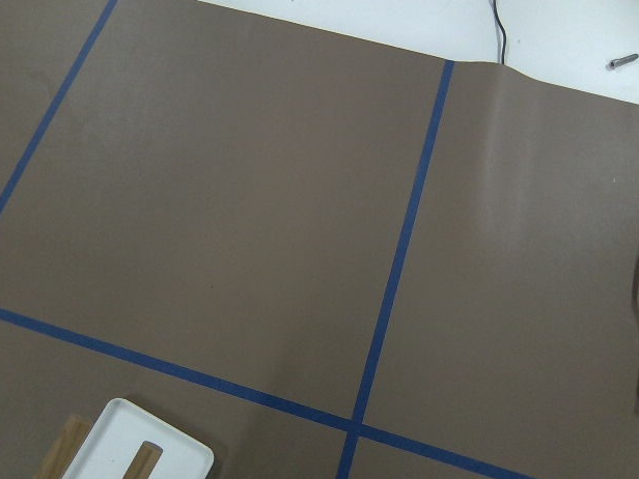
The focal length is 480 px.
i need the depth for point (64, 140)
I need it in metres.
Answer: 0.513
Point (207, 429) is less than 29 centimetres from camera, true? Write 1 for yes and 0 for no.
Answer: 0
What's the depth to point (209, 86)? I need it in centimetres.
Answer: 53.1
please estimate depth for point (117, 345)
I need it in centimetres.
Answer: 44.3
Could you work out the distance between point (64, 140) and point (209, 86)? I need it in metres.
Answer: 0.163
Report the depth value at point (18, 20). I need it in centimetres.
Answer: 56.5
